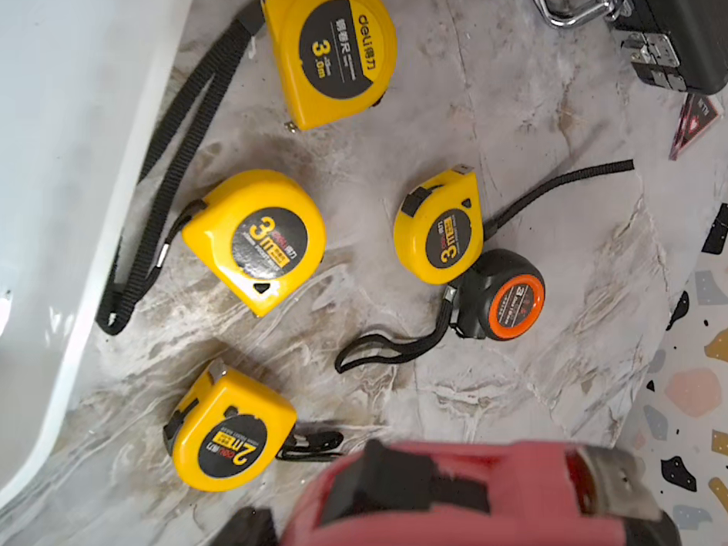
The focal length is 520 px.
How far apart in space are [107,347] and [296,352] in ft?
0.314

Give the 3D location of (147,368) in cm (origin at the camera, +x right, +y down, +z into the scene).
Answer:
(-10.5, 4.3, 27.9)

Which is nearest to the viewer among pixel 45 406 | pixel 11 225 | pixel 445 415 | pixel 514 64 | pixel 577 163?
pixel 45 406

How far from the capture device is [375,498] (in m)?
0.088

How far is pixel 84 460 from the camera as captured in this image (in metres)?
0.285

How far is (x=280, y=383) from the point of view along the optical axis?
319 millimetres

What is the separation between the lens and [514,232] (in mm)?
358

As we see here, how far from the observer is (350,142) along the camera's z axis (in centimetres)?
27.4

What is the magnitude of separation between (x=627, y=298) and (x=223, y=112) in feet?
1.294

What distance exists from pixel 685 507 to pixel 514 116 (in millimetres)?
517

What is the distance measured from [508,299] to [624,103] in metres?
0.168

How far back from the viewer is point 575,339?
1.474 feet

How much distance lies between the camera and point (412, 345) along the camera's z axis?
34.9 centimetres

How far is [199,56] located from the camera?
0.747 feet

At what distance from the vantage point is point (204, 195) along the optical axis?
0.253 meters

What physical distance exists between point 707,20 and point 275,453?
337 mm

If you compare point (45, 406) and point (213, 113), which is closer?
point (45, 406)

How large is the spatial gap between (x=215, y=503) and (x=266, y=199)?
0.190m

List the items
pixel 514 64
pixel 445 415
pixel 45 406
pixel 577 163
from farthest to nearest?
pixel 445 415, pixel 577 163, pixel 514 64, pixel 45 406

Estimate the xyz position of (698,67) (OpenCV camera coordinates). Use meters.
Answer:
(0.206, -0.118, 0.287)

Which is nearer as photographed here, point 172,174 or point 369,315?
point 172,174

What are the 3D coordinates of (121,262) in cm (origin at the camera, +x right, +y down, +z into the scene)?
(-10.7, -0.6, 25.1)

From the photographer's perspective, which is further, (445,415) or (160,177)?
(445,415)
